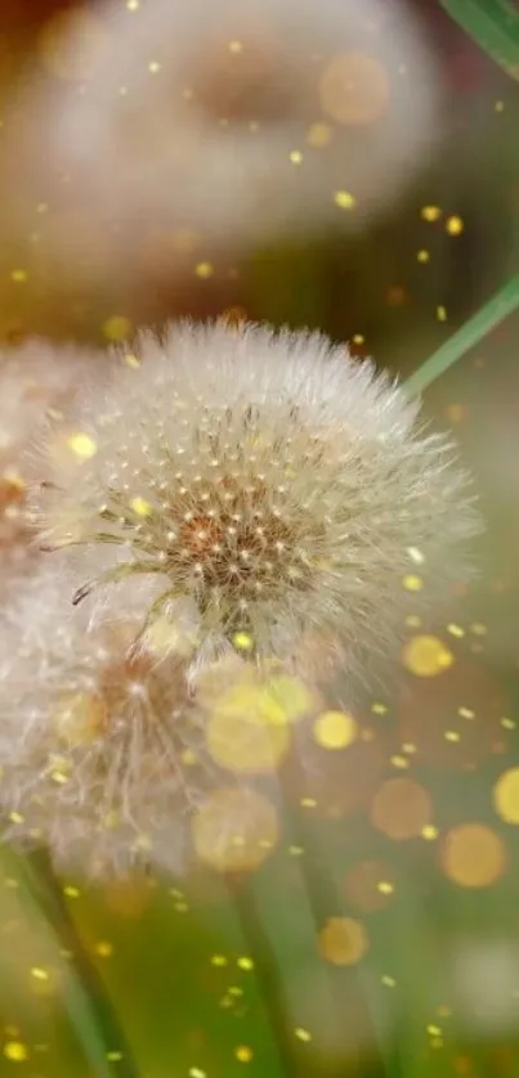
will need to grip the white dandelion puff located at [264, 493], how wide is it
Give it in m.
0.043 m
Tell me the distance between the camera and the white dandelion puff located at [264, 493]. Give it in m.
0.165 m
